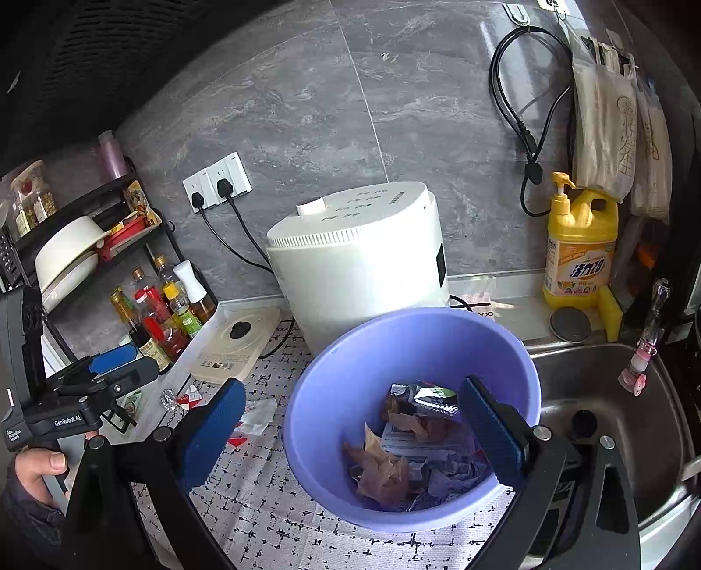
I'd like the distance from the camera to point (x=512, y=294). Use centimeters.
45.5 centimeters
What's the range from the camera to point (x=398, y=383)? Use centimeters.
29.2 centimeters
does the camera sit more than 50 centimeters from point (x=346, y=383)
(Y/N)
N
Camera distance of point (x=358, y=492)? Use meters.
0.187 meters
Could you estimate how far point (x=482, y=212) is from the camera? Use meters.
0.401 meters
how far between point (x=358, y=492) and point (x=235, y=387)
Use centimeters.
16.2 centimeters
